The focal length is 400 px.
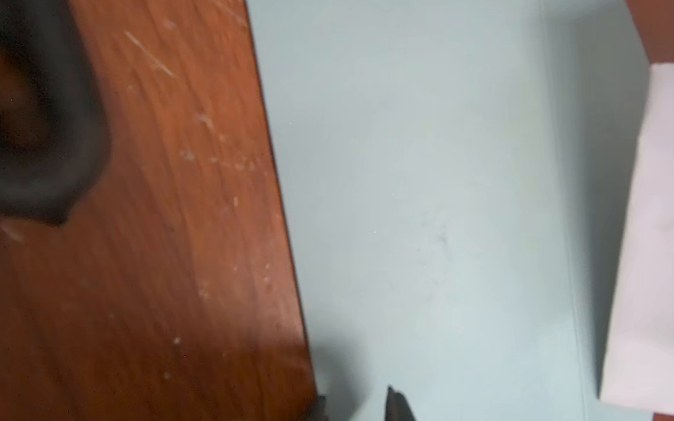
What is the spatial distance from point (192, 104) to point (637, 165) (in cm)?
13.3

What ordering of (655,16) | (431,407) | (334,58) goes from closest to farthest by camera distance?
(334,58) < (431,407) < (655,16)

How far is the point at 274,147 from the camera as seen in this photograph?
95 mm

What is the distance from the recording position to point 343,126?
104 millimetres

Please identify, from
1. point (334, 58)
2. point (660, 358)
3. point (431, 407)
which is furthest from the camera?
point (660, 358)

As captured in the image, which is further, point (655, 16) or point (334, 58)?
point (655, 16)

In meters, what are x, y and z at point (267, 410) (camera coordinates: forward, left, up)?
(0.098, 0.016, -0.044)

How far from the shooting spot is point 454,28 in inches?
4.75

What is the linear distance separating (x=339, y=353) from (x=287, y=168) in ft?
0.154

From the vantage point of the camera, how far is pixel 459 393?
5.05 inches

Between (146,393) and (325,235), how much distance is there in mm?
49

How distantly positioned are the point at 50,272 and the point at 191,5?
0.185 ft

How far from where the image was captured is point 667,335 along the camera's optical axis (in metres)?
0.141

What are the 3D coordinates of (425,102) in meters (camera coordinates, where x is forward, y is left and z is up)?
(0.116, -0.027, 0.030)

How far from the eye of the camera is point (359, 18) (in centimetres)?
10.5

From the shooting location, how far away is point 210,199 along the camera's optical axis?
8.9cm

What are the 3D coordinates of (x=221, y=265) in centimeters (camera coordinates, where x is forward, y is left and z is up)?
(9.1, 2.5, -1.1)

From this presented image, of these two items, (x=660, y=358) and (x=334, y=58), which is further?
(x=660, y=358)

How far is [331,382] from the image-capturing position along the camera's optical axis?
0.347 feet

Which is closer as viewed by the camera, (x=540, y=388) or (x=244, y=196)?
(x=244, y=196)

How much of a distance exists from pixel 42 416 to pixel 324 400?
53mm

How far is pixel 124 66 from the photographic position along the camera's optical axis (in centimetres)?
8.0
